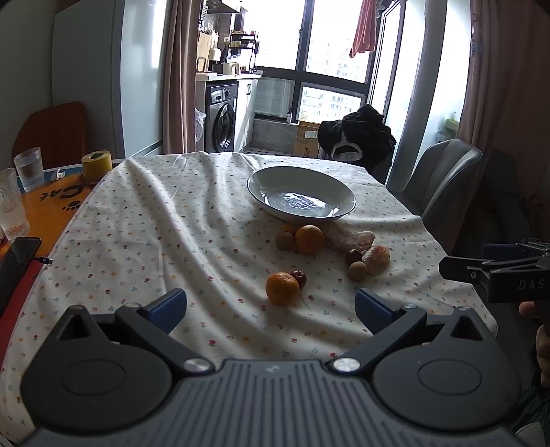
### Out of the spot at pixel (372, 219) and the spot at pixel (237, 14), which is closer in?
the spot at pixel (372, 219)

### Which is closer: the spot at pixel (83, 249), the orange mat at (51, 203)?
the spot at pixel (83, 249)

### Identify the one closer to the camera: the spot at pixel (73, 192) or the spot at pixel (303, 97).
the spot at pixel (73, 192)

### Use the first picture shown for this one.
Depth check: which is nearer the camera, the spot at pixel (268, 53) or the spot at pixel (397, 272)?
the spot at pixel (397, 272)

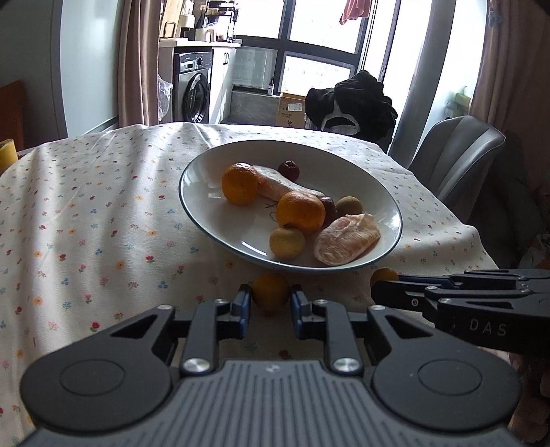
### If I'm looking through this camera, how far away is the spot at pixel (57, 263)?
~15.9 cm

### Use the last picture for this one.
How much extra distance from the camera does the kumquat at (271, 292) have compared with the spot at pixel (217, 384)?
~9.0 cm

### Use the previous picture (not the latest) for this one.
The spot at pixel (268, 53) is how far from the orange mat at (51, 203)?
~295.6 cm

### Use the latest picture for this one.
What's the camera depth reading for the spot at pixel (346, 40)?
~202.7 cm

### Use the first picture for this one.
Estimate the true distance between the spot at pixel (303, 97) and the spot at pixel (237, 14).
~136.2 cm

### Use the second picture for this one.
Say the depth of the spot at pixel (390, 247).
~17.9 cm

